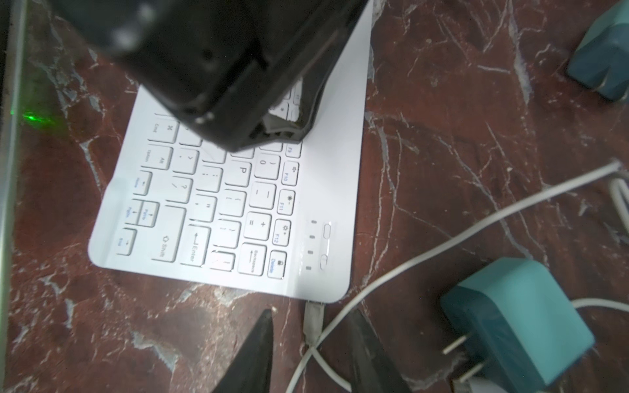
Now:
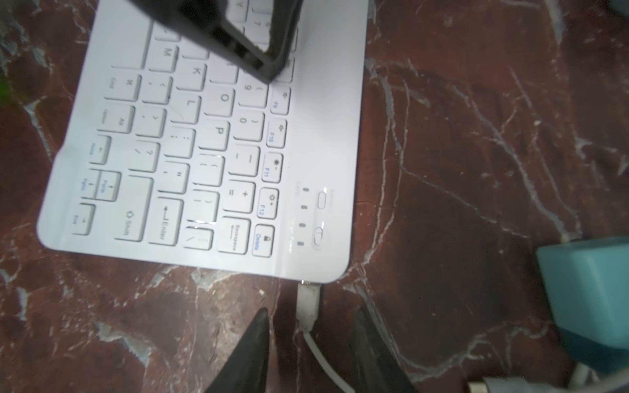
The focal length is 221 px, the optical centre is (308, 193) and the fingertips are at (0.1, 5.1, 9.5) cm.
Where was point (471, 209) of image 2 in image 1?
[454, 242]
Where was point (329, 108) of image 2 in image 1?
[334, 156]
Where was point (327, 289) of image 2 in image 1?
[331, 308]
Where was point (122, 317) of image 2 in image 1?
[154, 328]
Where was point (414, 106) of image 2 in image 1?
[405, 153]
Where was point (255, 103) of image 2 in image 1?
[272, 148]
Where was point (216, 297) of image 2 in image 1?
[235, 312]
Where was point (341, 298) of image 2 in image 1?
[342, 317]
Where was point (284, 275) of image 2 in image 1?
[294, 295]
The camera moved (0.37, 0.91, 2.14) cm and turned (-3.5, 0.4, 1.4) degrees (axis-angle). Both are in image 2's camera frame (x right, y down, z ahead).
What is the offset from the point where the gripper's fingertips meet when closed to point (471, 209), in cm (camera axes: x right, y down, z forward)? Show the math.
Match in image 1: (454, 242)
Lens distortion: small
Corrected for the turn = (454, 242) rotated by (3.5, -0.4, -1.4) degrees = (451, 224)
Parallax in x = 451 - 471 = -20 px
Pixels from centre = 451 - 308 = 143 px
Depth = (focal length · move right - pixels from centre · move ahead) / parallax = (221 · 0.37 - 143 · 2.14) / (-20) = (81.77 - 306.02) / (-20) = -224.25 / (-20) = 11.2 cm
Right of the camera = (x - centre x) · depth / focal length = (471 - 308) · 11.2 / 221 = 8.3 cm
Down from the camera = (y - centre y) · depth / focal length = (209 - 193) · 11.2 / 221 = 0.8 cm
Offset = (right, down, depth) - fingertips = (8.3, 0.8, 11.2) - (0.1, 5.1, 9.5) = (8.2, -4.3, 1.7) cm
Between the fingers? no
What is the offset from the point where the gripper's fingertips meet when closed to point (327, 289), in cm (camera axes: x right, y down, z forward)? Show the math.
Match in image 1: (331, 308)
Lens distortion: small
Corrected for the turn = (331, 308) rotated by (3.5, -0.4, -1.4) degrees = (331, 291)
Parallax in x = 331 - 327 = 4 px, too small to triangulate
Estimated depth ≈ 10.7 cm
Right of the camera ≈ 0.9 cm
Down from the camera ≈ 4.3 cm
Offset = (right, down, depth) - fingertips = (0.9, 4.3, 10.7) - (0.1, 5.1, 9.5) = (0.8, -0.8, 1.2) cm
Between the fingers? maybe
